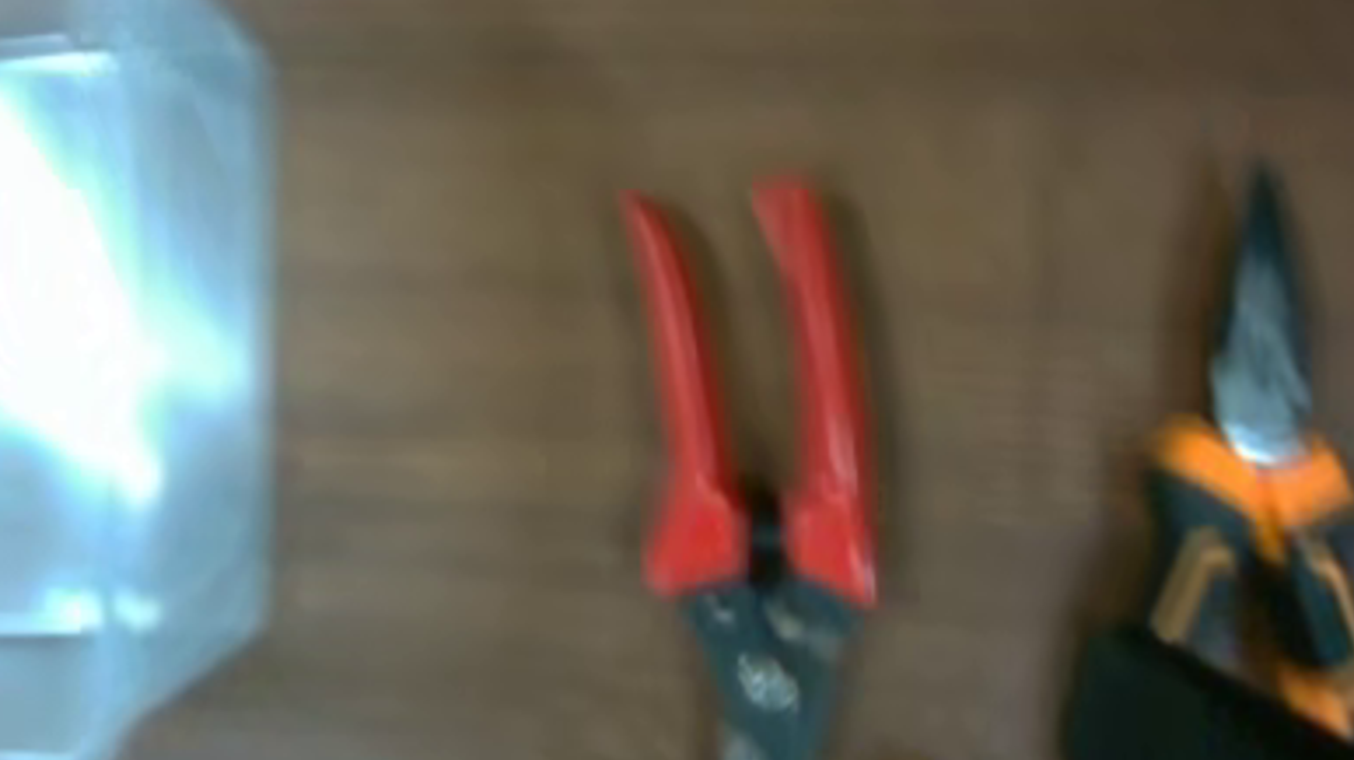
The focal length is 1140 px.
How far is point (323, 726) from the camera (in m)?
0.281
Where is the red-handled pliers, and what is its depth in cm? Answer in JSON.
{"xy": [764, 569], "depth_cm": 25.8}
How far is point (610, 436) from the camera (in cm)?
27.9
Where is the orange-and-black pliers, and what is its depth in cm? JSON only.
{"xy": [1254, 506], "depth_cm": 23.6}
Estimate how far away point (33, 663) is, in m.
0.296
